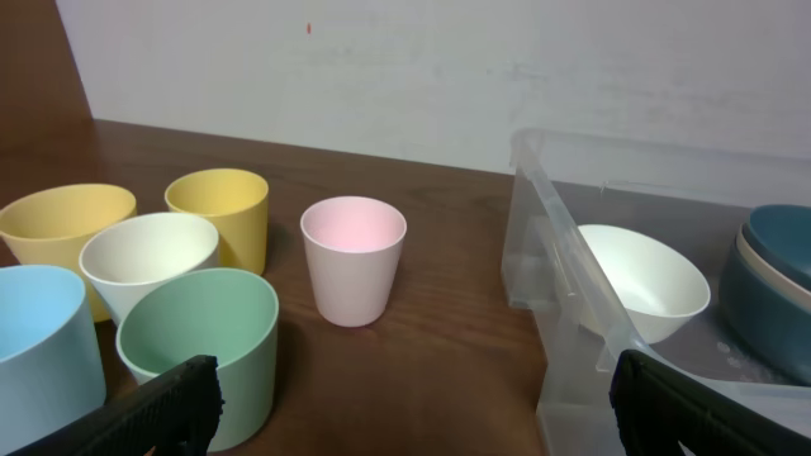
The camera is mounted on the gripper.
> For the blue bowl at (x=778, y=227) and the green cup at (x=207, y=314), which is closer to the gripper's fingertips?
the green cup
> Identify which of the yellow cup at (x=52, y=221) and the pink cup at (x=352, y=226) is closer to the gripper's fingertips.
the pink cup
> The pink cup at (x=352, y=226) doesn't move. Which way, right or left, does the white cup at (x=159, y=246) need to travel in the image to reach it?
right
